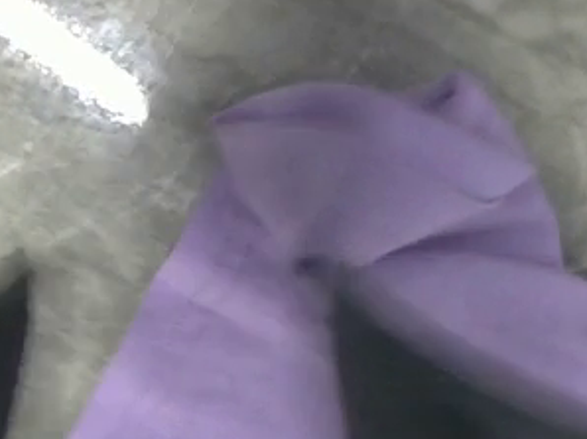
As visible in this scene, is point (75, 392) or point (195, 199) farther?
point (75, 392)

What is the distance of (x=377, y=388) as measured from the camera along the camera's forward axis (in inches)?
4.76

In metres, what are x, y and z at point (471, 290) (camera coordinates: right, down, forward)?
(0.048, 0.019, 0.215)

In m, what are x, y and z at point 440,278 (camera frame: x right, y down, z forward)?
(0.039, 0.016, 0.214)

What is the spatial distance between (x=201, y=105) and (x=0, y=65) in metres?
0.054

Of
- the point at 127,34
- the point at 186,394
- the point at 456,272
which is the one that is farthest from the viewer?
the point at 186,394

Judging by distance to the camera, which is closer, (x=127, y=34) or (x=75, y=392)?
(x=127, y=34)

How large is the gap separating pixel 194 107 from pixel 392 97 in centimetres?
5.1

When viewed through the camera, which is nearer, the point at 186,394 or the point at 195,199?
the point at 195,199

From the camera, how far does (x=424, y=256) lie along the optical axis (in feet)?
0.688

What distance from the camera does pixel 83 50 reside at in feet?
0.628

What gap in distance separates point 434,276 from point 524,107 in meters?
0.050

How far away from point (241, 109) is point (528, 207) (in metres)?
0.078

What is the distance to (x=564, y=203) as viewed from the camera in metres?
0.211

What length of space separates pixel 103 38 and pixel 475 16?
0.092 meters

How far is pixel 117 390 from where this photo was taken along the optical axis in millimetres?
237

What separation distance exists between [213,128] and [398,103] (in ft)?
0.156

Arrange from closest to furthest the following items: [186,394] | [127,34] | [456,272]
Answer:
[127,34]
[456,272]
[186,394]

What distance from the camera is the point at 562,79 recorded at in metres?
0.197

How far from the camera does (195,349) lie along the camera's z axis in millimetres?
229

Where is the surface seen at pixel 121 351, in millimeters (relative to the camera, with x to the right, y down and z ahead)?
(-52, 40, 231)

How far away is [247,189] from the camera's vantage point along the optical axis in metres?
0.206

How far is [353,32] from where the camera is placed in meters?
0.191
